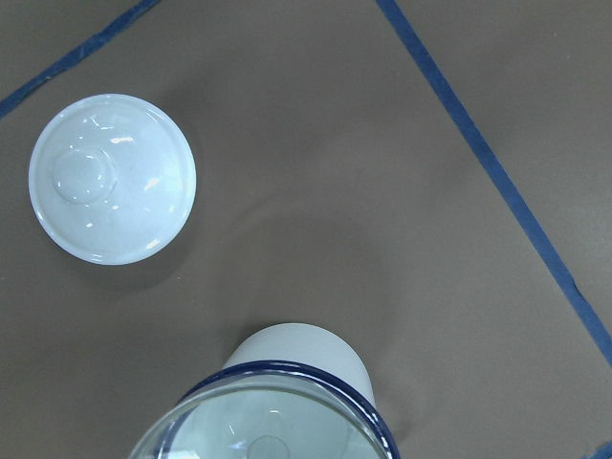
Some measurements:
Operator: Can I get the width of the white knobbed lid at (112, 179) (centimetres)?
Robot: 11 cm.
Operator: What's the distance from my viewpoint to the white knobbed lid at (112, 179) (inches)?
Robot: 10 in.
